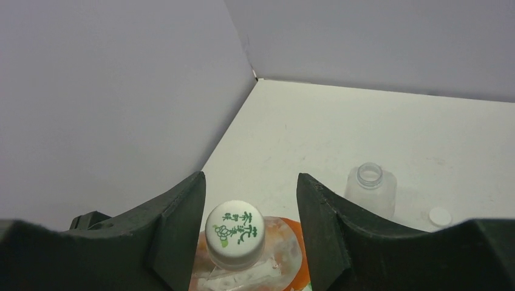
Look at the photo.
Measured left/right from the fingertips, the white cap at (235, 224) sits 6mm left.
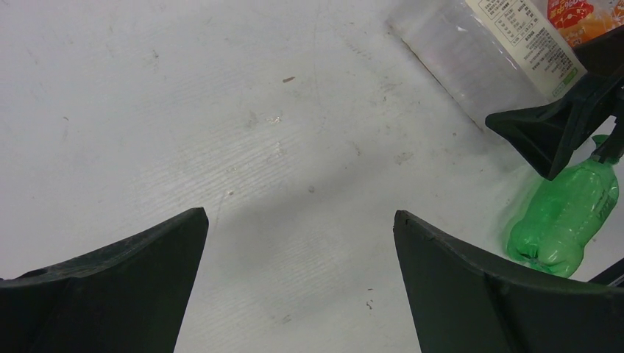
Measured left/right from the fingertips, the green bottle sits 265mm right.
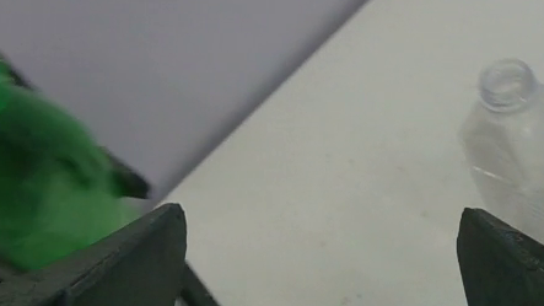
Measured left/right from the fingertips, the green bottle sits 104mm left.
